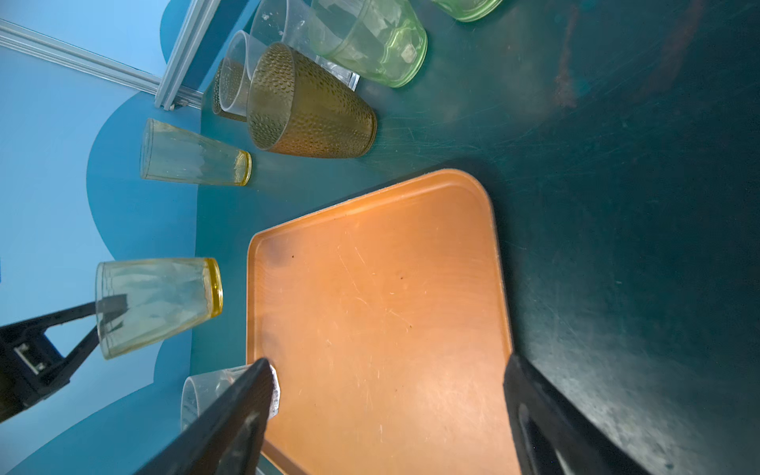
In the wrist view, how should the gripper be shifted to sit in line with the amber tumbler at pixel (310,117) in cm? left by 5.0; up by 6.0
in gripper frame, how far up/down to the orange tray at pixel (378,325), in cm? down by 10.0
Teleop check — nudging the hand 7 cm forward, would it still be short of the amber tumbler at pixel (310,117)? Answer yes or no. yes
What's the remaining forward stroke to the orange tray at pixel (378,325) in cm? 11.1
